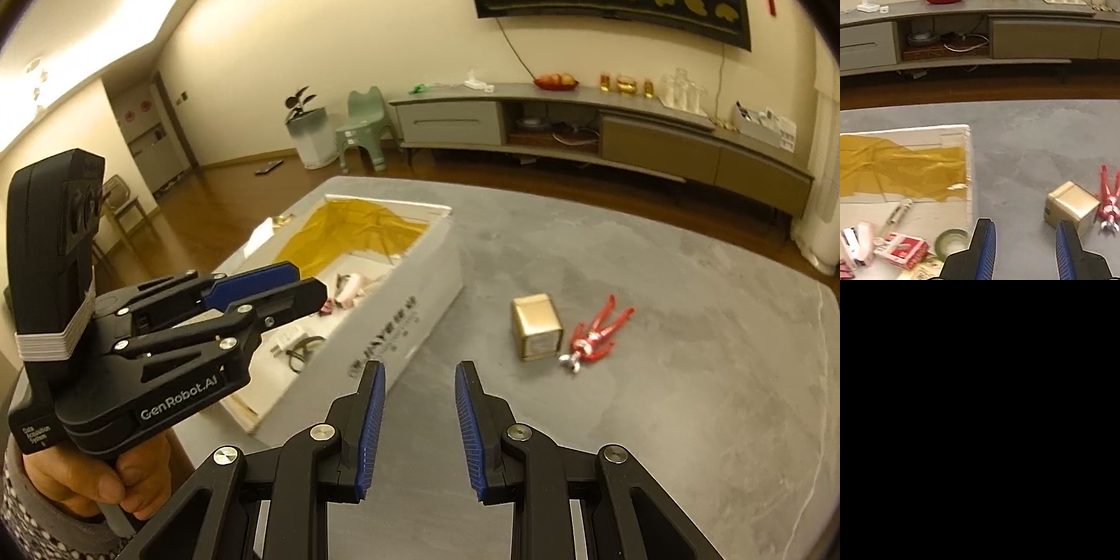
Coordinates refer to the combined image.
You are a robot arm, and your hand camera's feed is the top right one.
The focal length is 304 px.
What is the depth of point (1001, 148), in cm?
49.8
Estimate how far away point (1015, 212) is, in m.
0.394
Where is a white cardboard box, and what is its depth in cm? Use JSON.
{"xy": [969, 161], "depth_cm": 28.3}
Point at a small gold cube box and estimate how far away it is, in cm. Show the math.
Pixel: (1072, 210)
Edge pixels: (1045, 199), (1094, 215)
Size in the image = √((1094 − 1045)² + (215 − 199)²) = 52 px
True size ≈ 6.1 cm
Depth = focal length × true size ÷ size in the image = 304 × 6.1 ÷ 52 = 35.7 cm
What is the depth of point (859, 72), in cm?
143.1
